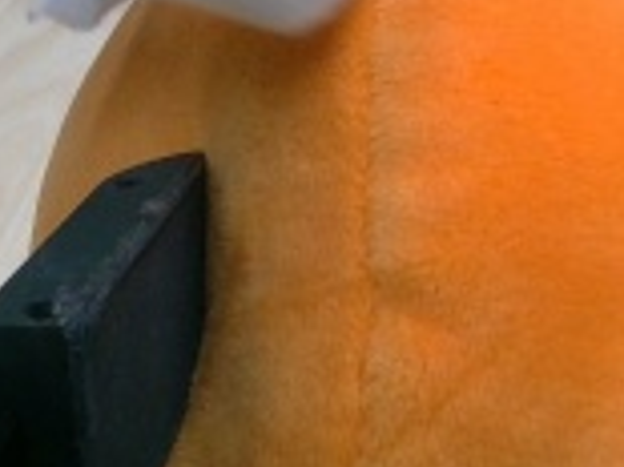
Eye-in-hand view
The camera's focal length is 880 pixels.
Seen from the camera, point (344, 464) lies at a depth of seven centimetres.
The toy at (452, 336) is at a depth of seven centimetres.
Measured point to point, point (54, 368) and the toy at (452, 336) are three centimetres apart.
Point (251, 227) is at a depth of eight centimetres.
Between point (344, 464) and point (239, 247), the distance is two centimetres.
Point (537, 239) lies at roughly eight centimetres from the camera.
